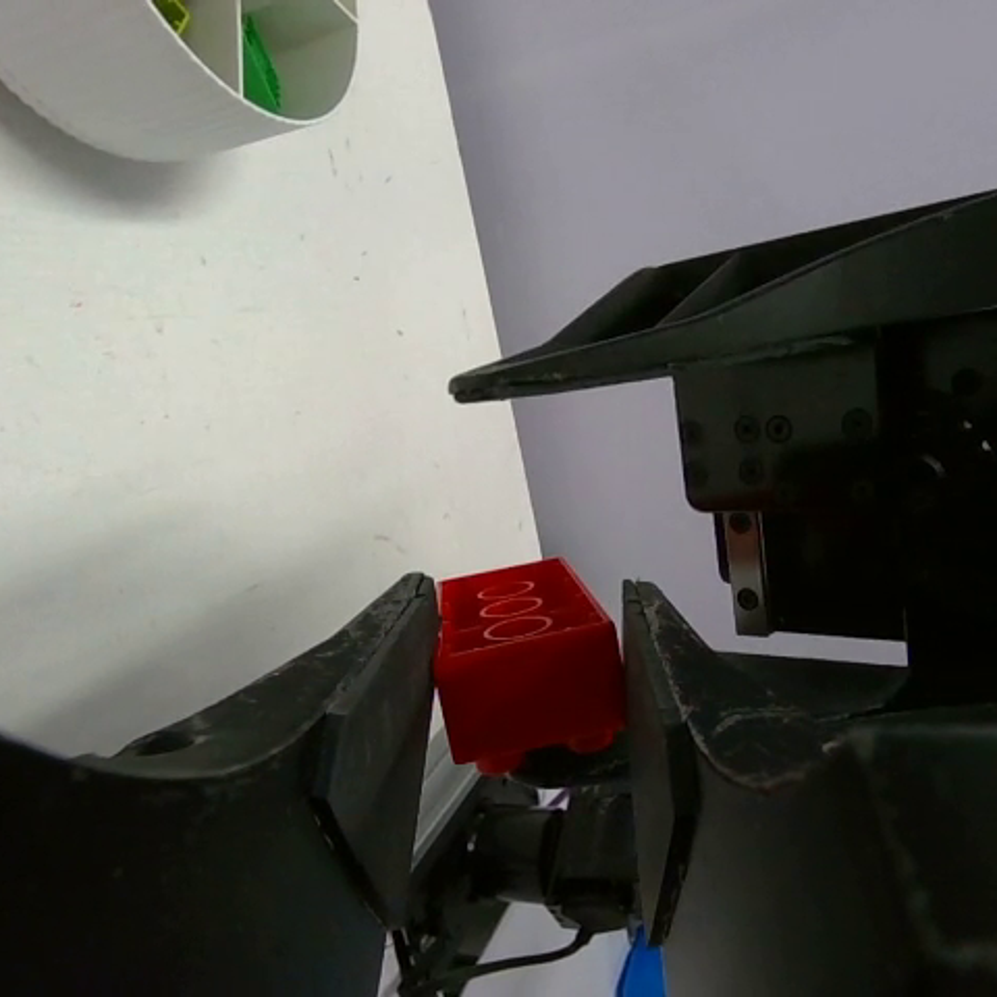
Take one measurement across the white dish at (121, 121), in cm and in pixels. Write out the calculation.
True span ≈ 12.8 cm
Edges: (3, 82), (349, 82)
Apparent span = 349 − 3 = 346 px
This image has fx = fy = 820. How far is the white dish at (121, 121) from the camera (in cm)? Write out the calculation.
Depth = focal length × true span / apparent span = 820 × 12.8 / 346 = 30.3 cm
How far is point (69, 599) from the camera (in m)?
0.309
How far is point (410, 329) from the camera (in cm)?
56.2
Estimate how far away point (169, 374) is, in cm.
36.2
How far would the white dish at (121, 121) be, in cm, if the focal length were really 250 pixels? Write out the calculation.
Depth = focal length × true span / apparent span = 250 × 12.8 / 346 = 9.2 cm
